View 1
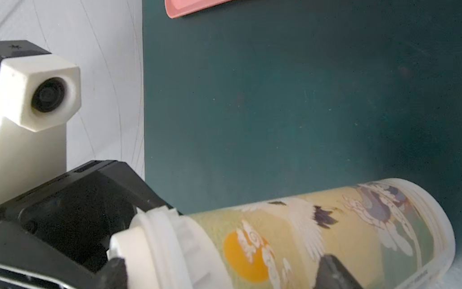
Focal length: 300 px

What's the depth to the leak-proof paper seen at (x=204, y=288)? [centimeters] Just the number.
9.9
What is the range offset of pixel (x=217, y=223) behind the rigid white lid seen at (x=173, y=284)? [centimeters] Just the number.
2.3
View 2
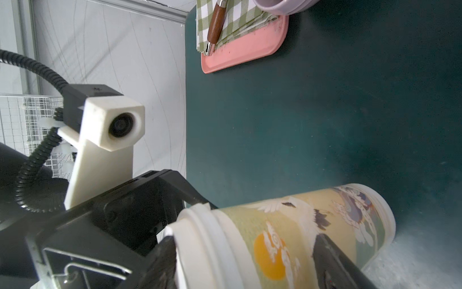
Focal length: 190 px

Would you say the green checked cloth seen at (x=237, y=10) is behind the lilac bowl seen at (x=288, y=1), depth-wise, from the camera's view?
Yes
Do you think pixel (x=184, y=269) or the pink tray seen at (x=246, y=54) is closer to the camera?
pixel (x=184, y=269)
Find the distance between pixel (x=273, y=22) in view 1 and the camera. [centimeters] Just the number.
30.0
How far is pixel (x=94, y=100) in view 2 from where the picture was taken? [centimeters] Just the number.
12.7
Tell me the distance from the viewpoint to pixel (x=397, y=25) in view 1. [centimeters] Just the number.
20.5
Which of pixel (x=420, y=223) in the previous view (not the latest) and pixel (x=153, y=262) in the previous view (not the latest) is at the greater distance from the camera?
pixel (x=420, y=223) in the previous view (not the latest)
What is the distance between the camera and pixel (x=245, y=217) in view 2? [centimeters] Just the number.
10.3
